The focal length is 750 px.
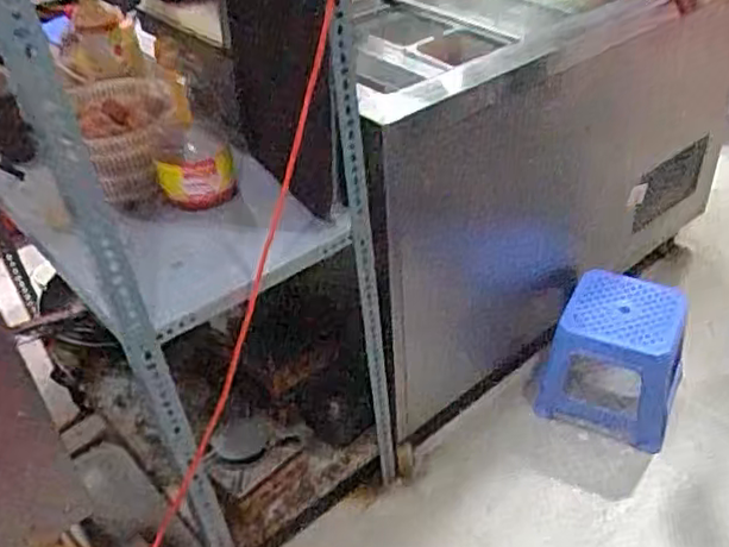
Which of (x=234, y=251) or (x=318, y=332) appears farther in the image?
(x=318, y=332)

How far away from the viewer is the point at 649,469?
1.568 m

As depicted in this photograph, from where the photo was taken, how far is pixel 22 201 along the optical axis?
4.051ft

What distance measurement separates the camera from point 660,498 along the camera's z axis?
150.0 cm

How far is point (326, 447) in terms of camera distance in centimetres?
148.9

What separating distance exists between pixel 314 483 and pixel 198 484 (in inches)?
8.69

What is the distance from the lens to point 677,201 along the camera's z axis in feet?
6.715

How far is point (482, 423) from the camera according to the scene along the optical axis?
1.658 m

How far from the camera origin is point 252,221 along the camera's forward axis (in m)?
1.228

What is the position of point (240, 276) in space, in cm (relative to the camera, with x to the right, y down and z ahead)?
(-18.2, 0.4, 111.8)

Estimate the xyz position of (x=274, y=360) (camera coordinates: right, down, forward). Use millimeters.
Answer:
(-178, 173, 1494)

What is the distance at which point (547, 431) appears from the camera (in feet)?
5.448

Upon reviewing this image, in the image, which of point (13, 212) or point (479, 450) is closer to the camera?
point (13, 212)

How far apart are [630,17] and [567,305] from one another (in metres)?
0.621

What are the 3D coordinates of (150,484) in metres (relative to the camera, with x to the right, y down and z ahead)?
(-0.428, 0.423, 1.530)

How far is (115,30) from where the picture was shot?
129.8 cm

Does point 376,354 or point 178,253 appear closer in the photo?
point 178,253

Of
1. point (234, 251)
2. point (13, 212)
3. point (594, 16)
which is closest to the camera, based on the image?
point (234, 251)

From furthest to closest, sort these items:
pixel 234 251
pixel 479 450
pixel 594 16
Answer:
pixel 479 450 → pixel 594 16 → pixel 234 251

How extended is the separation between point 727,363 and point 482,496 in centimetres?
71.3

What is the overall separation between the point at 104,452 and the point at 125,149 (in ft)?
2.373

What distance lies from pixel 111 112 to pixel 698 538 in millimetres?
1372

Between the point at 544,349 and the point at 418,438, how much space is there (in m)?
0.410
